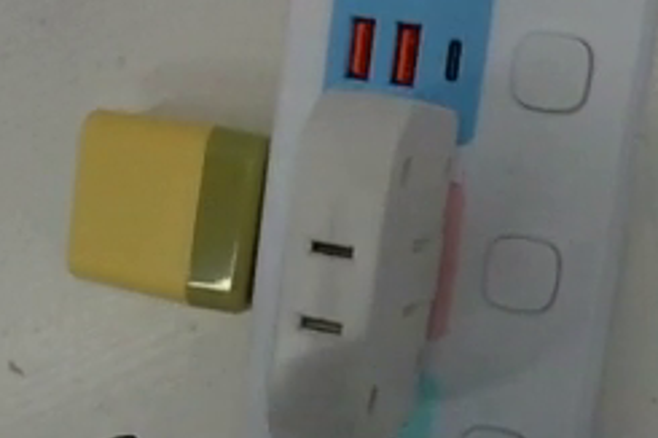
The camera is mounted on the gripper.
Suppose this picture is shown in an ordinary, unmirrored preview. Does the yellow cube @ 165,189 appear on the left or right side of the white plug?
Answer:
left
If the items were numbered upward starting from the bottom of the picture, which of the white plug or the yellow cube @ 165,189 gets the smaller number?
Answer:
the white plug
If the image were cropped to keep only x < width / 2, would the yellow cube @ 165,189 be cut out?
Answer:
no
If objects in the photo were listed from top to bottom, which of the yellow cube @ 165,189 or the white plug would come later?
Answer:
the white plug
